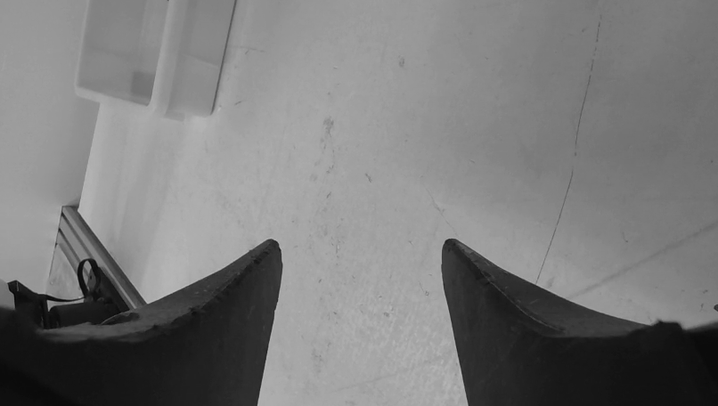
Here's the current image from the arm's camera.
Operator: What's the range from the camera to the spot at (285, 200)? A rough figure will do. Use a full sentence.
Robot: In this image, the depth of the spot at (285, 200) is roughly 31 cm.
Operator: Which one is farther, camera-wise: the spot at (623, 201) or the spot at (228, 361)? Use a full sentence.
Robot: Between the spot at (623, 201) and the spot at (228, 361), the more distant from the lens is the spot at (623, 201).
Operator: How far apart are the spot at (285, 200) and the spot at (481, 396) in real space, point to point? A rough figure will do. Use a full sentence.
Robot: The real-world distance between the spot at (285, 200) and the spot at (481, 396) is approximately 23 cm.
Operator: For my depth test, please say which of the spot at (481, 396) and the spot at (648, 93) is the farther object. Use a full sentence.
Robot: Between the spot at (481, 396) and the spot at (648, 93), the object deeper in the scene is the spot at (648, 93).
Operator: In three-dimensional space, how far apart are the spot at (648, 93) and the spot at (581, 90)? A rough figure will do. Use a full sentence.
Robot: As the crow flies, the spot at (648, 93) to the spot at (581, 90) is 3 cm.
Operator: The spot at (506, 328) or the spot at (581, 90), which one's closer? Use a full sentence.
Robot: The spot at (581, 90) and the spot at (506, 328) differ in depth, and the closer of them is the spot at (506, 328).
